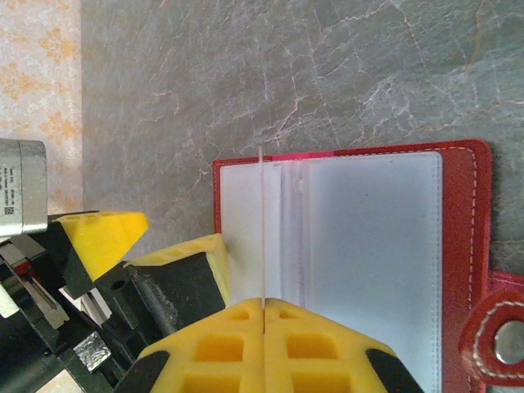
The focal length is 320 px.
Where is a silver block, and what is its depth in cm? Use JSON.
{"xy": [20, 184], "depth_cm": 13.8}
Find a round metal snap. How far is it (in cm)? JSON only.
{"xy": [509, 348], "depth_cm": 9.3}
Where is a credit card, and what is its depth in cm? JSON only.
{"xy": [263, 231], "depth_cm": 18.1}
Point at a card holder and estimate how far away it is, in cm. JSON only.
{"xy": [360, 262], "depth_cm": 13.5}
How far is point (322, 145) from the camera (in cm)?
15.0
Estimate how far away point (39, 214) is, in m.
0.145
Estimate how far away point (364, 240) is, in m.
0.133
